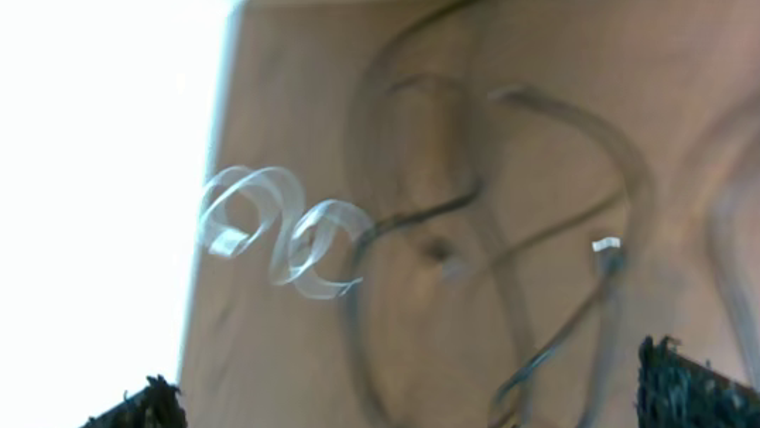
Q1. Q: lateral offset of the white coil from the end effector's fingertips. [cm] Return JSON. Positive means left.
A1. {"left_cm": 14.3}

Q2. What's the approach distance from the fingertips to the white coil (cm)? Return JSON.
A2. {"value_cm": 41.4}

